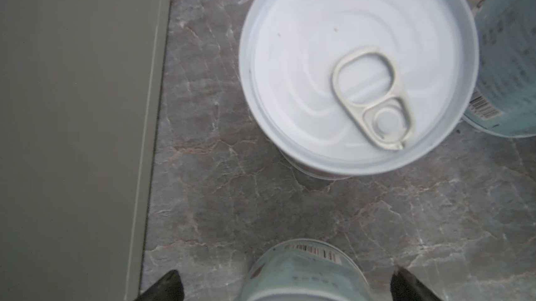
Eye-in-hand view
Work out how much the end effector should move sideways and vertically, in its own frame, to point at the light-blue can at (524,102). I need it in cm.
10 centimetres to the right / 7 centimetres up
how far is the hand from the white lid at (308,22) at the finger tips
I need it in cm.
10 centimetres
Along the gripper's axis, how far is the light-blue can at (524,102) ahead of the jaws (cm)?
3 centimetres
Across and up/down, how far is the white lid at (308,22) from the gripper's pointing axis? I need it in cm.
1 centimetre to the right / 9 centimetres up
